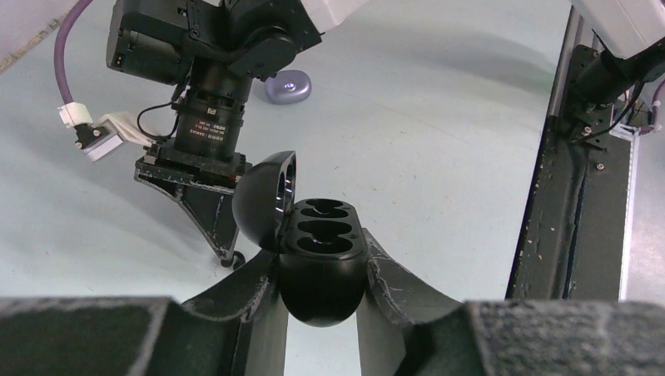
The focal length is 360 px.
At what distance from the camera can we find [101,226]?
400 mm

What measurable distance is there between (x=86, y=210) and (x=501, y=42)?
0.654 metres

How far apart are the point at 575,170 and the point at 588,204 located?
0.050 meters

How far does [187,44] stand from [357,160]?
25.4 centimetres

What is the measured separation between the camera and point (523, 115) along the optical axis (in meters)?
0.530

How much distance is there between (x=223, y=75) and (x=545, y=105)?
1.582 ft

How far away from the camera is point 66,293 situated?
0.366m

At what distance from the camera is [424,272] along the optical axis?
1.351 feet

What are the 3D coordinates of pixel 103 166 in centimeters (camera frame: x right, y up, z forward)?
(-27.9, 2.6, 43.2)

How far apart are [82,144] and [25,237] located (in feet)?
0.545

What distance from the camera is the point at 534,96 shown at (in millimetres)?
548

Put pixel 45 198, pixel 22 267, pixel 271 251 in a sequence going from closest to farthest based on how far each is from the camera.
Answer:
pixel 271 251 < pixel 22 267 < pixel 45 198

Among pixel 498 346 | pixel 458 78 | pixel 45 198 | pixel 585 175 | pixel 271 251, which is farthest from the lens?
pixel 458 78

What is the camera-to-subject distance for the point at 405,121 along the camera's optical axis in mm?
504

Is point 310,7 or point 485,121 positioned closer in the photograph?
point 310,7

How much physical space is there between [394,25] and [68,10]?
19.91 inches

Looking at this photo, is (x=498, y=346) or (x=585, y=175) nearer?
(x=498, y=346)

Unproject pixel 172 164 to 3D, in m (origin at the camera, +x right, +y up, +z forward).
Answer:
(-0.143, 0.021, 0.318)

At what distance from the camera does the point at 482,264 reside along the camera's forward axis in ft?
1.387

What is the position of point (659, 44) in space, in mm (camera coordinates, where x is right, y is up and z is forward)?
(380, 167, 418)

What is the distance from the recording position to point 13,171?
0.419 metres

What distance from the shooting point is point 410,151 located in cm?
48.3
